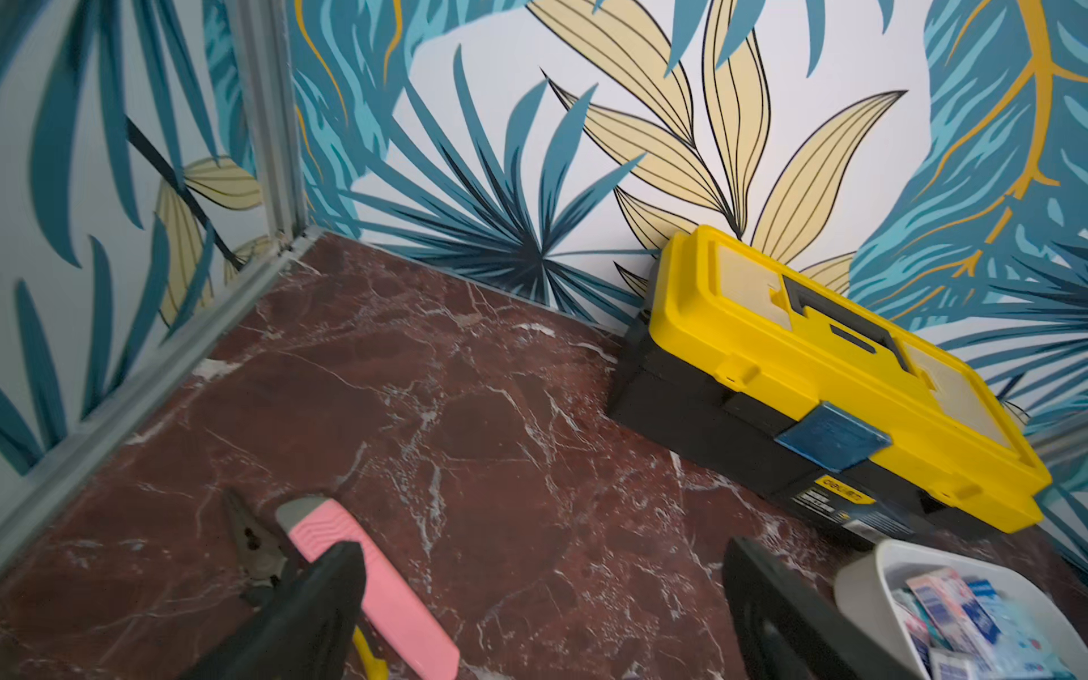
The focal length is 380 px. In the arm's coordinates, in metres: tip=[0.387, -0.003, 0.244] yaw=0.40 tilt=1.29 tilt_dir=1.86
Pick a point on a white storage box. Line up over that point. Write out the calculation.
White storage box: pixel (867, 582)
Spot straight below the gripper: (415, 677)
Gap right in the image ≈ 0.381 m
Gap up in the image ≈ 0.071 m
Image right, in the arm's axes = (cos(yaw), sin(yaw)) = (cos(0.40), sin(0.40)) = (0.921, 0.389)
Image up, in the arm's axes = (-sin(yaw), cos(yaw)) = (-0.389, 0.921)
Move = gap right × image right + gap up × image up = 0.381 × (0.921, 0.389) + 0.071 × (-0.389, 0.921) = (0.323, 0.214) m
Target = tip + move = (0.387, -0.003) + (0.323, 0.214) = (0.710, 0.211) m
Length of the move = √(0.323² + 0.214²) = 0.387 m
Lined up before moving (within 0.02 m)? 0.387 ≥ 0.02, so no
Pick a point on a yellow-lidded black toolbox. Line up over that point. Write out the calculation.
Yellow-lidded black toolbox: pixel (768, 378)
Spot straight below the gripper: (415, 677)
Gap right in the image ≈ 0.225 m
Gap up in the image ≈ 0.172 m
Image right, in the arm's axes = (cos(yaw), sin(yaw)) = (cos(0.40), sin(0.40)) = (0.921, 0.389)
Image up, in the arm's axes = (-sin(yaw), cos(yaw)) = (-0.389, 0.921)
Move = gap right × image right + gap up × image up = 0.225 × (0.921, 0.389) + 0.172 × (-0.389, 0.921) = (0.140, 0.246) m
Target = tip + move = (0.387, -0.003) + (0.140, 0.246) = (0.527, 0.243) m
Length of the move = √(0.140² + 0.246²) = 0.283 m
Lined up before moving (within 0.02 m)? 0.283 ≥ 0.02, so no
